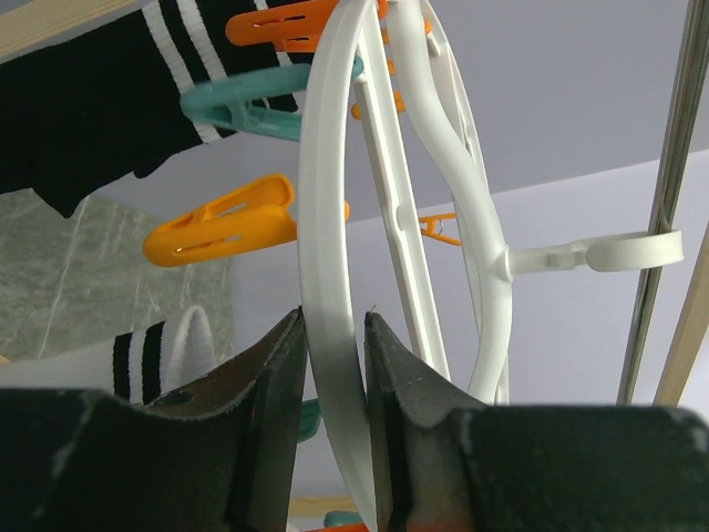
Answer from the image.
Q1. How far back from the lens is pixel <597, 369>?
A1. 67.1 centimeters

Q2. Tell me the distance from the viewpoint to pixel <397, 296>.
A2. 78.4 centimeters

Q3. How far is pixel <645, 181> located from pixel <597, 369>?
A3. 31.0 centimeters

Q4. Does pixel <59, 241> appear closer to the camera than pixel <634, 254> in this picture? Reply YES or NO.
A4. NO

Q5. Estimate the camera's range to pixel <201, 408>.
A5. 6.7 centimeters

